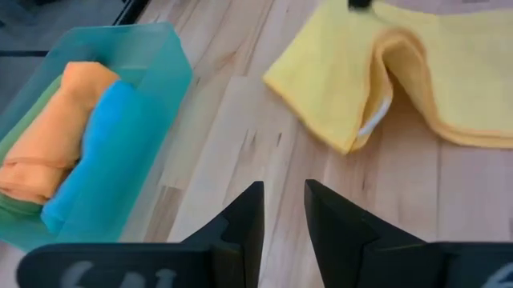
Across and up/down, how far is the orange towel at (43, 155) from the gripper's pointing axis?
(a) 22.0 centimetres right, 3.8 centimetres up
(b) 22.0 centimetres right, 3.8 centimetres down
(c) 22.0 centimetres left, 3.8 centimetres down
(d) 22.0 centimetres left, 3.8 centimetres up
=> c
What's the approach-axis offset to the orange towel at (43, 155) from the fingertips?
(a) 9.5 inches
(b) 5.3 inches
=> b
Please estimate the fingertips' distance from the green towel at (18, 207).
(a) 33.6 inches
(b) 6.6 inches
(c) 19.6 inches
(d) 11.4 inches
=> d
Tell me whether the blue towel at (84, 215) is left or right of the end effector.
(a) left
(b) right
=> a
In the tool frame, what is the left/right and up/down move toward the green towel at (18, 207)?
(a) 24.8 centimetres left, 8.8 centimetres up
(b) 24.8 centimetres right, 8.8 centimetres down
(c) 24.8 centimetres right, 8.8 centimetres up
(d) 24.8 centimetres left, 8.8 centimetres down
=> d
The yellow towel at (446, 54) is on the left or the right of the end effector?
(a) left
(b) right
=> b
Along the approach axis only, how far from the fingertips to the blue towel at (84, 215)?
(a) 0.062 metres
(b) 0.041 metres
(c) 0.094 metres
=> c
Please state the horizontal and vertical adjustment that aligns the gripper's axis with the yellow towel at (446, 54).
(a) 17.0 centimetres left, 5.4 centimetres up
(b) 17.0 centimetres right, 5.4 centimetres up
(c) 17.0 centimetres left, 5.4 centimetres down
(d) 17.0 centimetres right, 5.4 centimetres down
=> b
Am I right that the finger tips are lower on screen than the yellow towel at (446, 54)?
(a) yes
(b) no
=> a
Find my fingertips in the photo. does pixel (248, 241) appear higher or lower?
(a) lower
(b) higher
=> a
